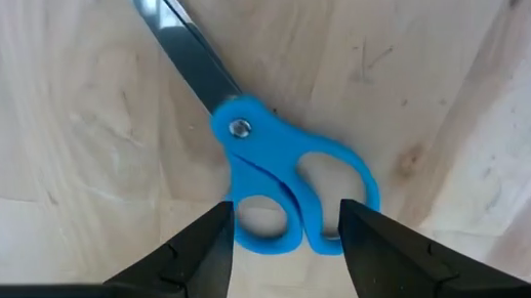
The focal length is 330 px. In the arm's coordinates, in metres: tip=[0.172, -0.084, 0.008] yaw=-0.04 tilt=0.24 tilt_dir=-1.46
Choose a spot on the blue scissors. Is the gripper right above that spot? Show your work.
Blue scissors: pixel (275, 174)
Where the gripper would land: (281, 197)
Error right in the picture ≈ -0.002 m
Error up in the picture ≈ 0.009 m
Picture right, in the arm's axes = (cos(yaw), sin(yaw)) = (cos(-0.04), sin(-0.04)) = (0.999, -0.040)
Picture up, in the arm's axes = (-sin(yaw), cos(yaw)) = (0.040, 0.999)
Move = error right * picture right + error up * picture up = -0.002 * (0.999, -0.040) + 0.009 * (0.040, 0.999) = (-0.002, 0.009) m
Goal = tip + move = (0.172, -0.084) + (-0.002, 0.009) = (0.170, -0.075) m
Length of the move = sqrt((-0.002)^2 + 0.009^2) = 0.009 m
Lined up (within 0.02 m)? 0.009 < 0.02, so yes
